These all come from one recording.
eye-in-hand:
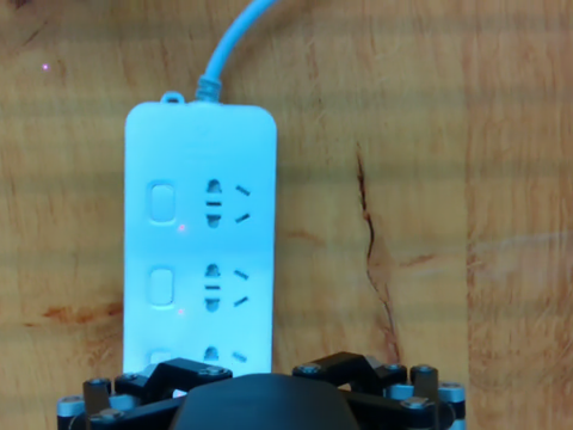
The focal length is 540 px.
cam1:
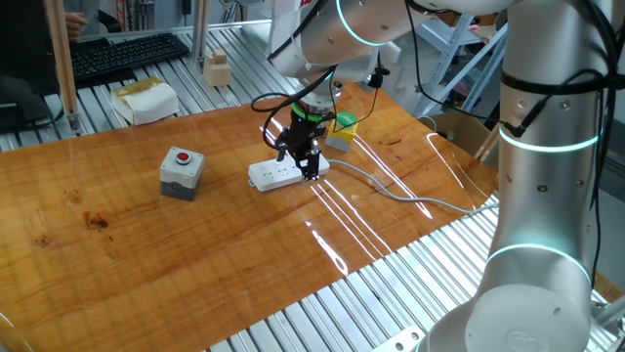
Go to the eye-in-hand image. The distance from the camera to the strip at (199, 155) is 26.2 cm.
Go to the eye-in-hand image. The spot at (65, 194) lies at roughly 28.5 cm from the camera.
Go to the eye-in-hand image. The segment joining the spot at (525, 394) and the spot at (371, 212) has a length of 13.9 cm.
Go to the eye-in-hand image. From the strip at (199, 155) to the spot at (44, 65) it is 9.9 cm.
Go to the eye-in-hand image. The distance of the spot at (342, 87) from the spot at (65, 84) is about 14.7 cm.
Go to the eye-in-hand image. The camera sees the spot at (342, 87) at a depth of 29.5 cm.
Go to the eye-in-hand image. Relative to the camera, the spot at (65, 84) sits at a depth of 28.2 cm.
